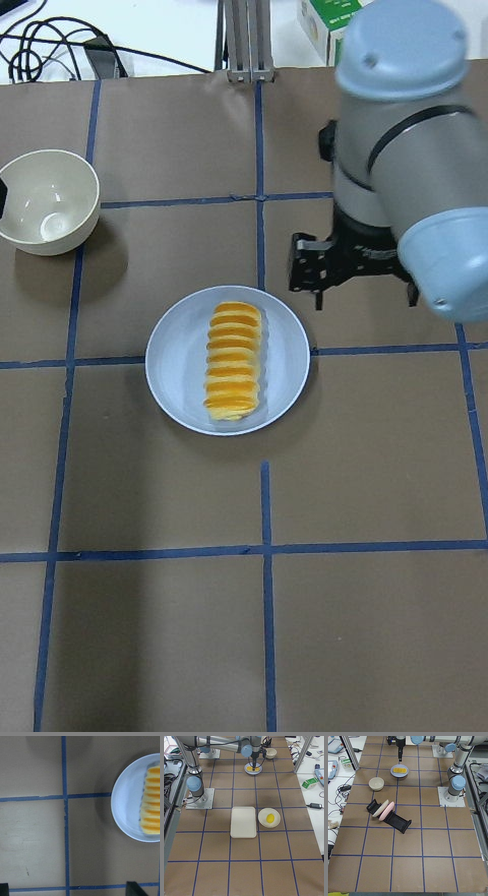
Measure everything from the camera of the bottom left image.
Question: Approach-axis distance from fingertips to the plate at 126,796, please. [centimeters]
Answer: 32.4

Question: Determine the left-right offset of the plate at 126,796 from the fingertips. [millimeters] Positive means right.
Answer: 175

